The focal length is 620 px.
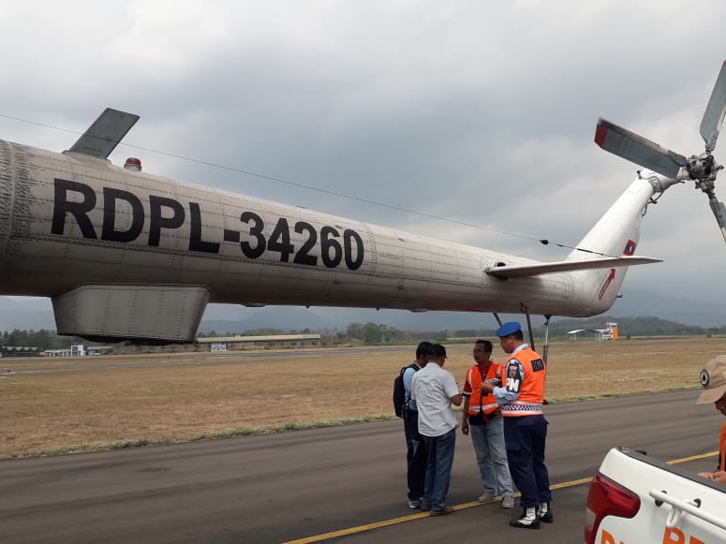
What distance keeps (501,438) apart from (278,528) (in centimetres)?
283

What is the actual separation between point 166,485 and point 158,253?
4.31 metres

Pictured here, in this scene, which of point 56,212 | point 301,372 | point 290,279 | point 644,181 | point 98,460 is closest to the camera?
point 56,212

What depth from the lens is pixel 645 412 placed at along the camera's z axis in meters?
16.2

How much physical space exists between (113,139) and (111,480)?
5.68m

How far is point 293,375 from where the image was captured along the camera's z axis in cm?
3762

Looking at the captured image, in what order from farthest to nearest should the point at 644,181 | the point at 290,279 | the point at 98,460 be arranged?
the point at 644,181, the point at 98,460, the point at 290,279

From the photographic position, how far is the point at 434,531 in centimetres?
673

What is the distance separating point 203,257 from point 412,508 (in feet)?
13.0

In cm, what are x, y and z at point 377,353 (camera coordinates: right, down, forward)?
(174, 976, 7435)

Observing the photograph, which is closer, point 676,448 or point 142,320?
point 142,320

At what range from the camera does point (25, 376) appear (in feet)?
145

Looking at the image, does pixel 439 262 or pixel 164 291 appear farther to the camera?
pixel 439 262

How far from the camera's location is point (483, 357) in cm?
798

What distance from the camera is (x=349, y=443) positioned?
12.9 metres

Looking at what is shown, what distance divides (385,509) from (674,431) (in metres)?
8.33

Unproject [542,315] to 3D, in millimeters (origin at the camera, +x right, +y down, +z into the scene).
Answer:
(3836, 920, 13018)

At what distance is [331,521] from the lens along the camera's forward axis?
7.18 metres

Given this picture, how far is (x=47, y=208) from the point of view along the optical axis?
636 cm

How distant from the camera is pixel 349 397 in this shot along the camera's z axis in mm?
24172

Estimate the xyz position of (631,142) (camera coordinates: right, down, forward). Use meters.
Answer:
(5.05, -2.43, 11.38)

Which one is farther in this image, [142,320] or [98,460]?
[98,460]

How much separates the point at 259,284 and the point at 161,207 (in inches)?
62.7
